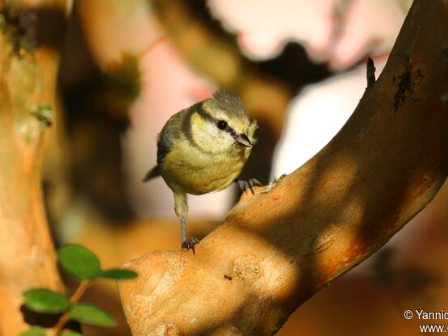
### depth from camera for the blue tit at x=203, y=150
Close to 40.7 cm.

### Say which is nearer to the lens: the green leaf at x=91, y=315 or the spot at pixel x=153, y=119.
The green leaf at x=91, y=315 is closest.

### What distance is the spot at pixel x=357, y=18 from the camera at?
Depth: 51.8 cm.

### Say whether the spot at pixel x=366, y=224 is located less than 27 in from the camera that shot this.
yes

